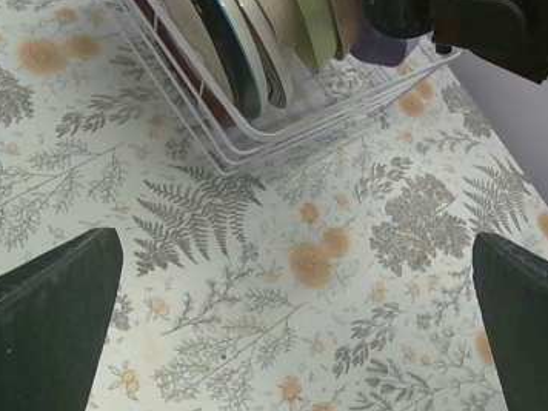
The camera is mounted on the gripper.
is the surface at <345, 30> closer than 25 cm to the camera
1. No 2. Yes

1

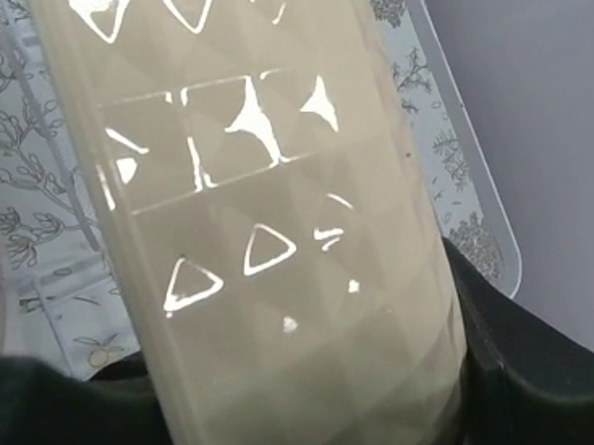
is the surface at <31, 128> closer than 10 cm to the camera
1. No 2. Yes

1

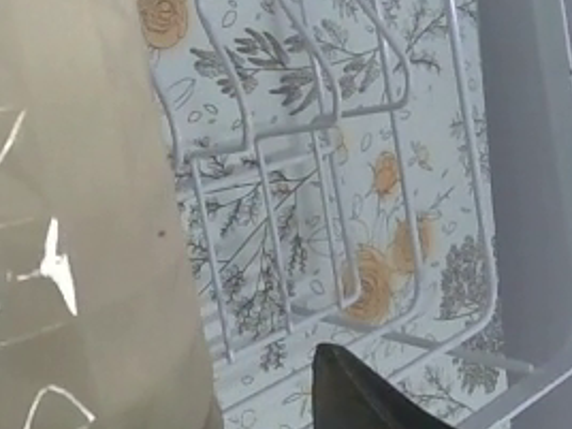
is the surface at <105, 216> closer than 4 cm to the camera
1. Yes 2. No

2

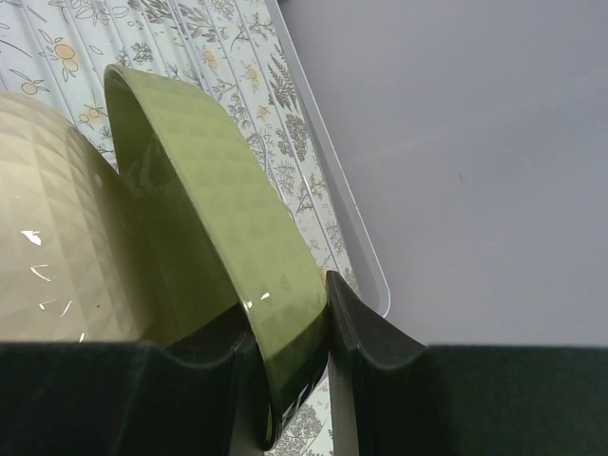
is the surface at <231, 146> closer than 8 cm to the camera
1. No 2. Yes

1

